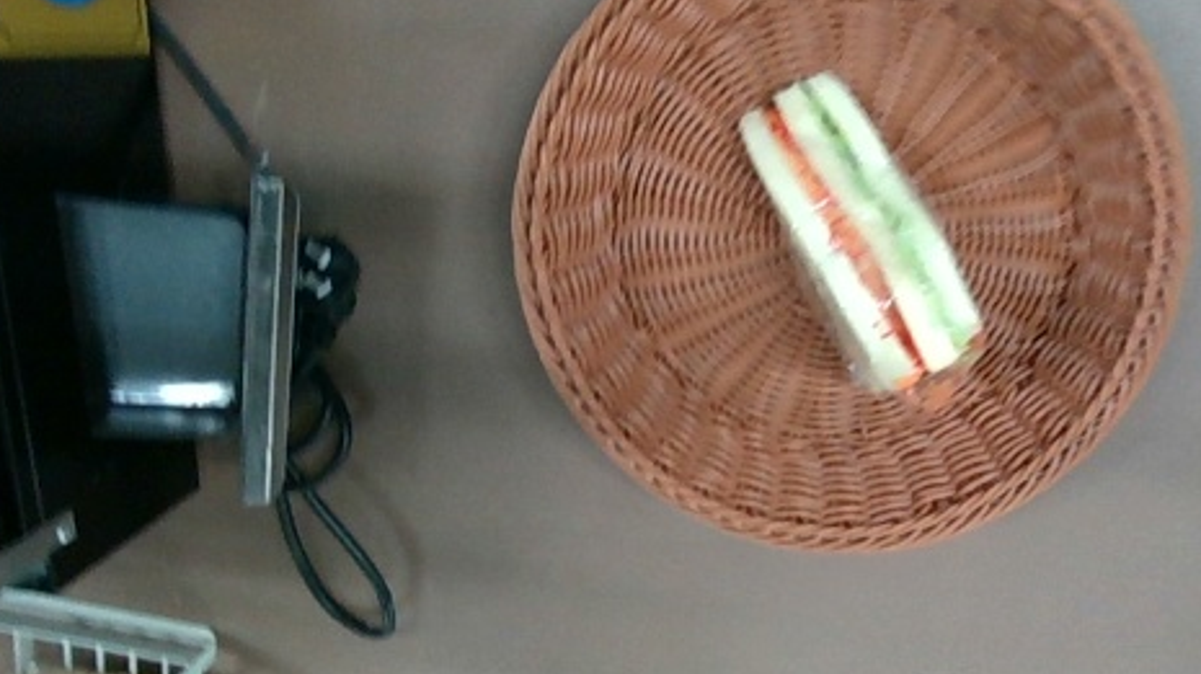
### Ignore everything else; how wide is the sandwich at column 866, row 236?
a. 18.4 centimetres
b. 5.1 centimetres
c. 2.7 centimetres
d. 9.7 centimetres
b.

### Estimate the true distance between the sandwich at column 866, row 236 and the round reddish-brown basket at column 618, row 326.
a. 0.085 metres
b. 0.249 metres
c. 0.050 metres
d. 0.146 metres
d.

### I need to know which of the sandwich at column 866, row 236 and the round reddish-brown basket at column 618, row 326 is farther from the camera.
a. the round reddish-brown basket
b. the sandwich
a.

